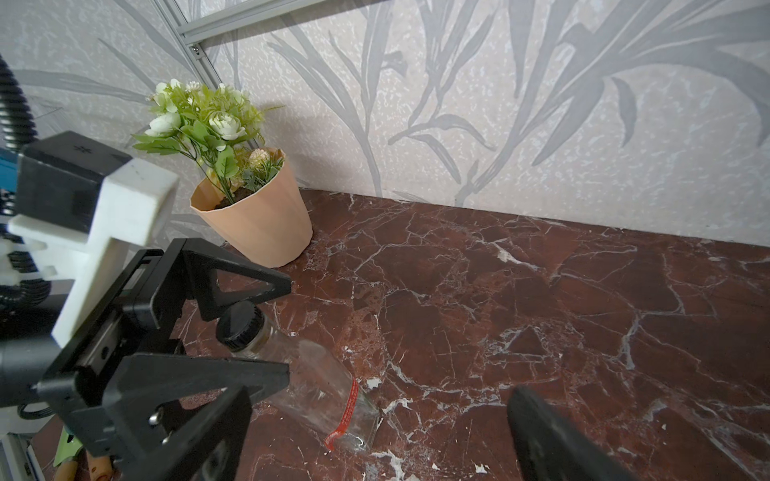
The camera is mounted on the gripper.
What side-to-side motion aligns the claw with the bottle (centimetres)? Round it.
Left: 5 cm.
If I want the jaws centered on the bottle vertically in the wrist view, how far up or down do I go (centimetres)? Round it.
Down: 12 cm.
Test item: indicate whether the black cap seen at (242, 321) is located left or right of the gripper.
Left.
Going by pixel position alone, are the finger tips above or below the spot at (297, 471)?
Above.
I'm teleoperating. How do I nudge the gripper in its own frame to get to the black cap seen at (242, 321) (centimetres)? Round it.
Left: 9 cm, down: 3 cm, forward: 7 cm.
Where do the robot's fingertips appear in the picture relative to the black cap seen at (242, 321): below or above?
Below.
